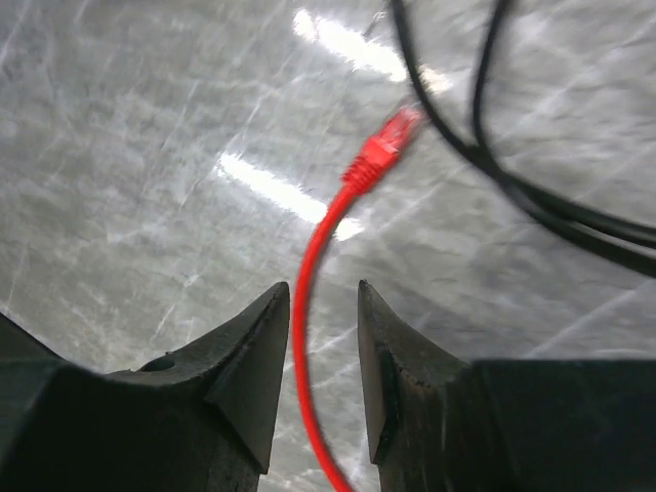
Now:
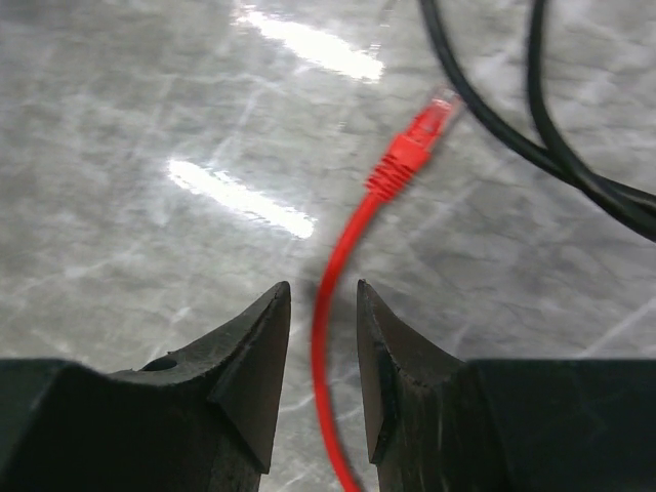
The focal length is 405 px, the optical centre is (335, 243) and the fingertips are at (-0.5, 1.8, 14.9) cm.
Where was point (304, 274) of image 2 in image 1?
[291, 254]
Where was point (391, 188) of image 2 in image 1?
[363, 182]
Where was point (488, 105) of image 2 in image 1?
[443, 116]
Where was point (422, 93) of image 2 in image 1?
[396, 102]
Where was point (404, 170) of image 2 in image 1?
[375, 168]
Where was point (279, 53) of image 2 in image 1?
[282, 65]
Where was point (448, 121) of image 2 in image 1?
[416, 127]
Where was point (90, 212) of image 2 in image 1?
[129, 189]
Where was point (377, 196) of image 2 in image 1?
[351, 189]
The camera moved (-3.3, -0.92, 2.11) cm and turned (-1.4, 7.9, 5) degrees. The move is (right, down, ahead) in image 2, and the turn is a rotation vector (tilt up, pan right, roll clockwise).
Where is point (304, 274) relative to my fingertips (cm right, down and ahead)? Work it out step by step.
In image 1: (291, 254)
Lens distortion: small
Corrected for the turn = (291, 254) rotated by (1.4, -7.9, -5) degrees = (234, 251)
Shift in x = 234 − 304 = -70 px
Pixels from centre = 234 − 335 = -101 px
Depth = (focal length × move right − pixels from centre × move ahead) / shift = (405 × (-3.3) − (-101) × 2.11) / (-70) = (-1336.5 − (-213.11)) / (-70) = -1123.39 / (-70) = 16.0 cm
Right of the camera = (x − centre x) × depth / focal length = (304 − 335) × 16.0 / 405 = -1.2 cm
Down from the camera = (y − centre y) × depth / focal length = (274 − 243) × 16.0 / 405 = 1.2 cm
From the fingertips = (right, down, depth) − fingertips = (-1.2, 1.2, 16.0) − (-0.5, 1.8, 14.9) = (-0.7, -0.6, 1.1) cm
Between the fingers? maybe
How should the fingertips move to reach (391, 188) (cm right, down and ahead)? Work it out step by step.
In image 1: (363, 182)
Lens distortion: small
Corrected for the turn = (363, 182) rotated by (1.4, -7.9, -5) degrees = (301, 172)
Shift in x = 301 − 391 = -90 px
Pixels from centre = 301 − 335 = -34 px
Depth = (focal length × move right − pixels from centre × move ahead) / shift = (405 × (-3.3) − (-34) × 2.11) / (-90) = (-1336.5 − (-71.74)) / (-90) = -1264.76 / (-90) = 14.1 cm
Right of the camera = (x − centre x) × depth / focal length = (391 − 335) × 14.1 / 405 = 1.9 cm
Down from the camera = (y − centre y) × depth / focal length = (188 − 243) × 14.1 / 405 = -1.9 cm
From the fingertips = (right, down, depth) − fingertips = (1.9, -1.9, 14.1) − (-0.5, 1.8, 14.9) = (2.4, -3.7, -0.8) cm
Between the fingers? no
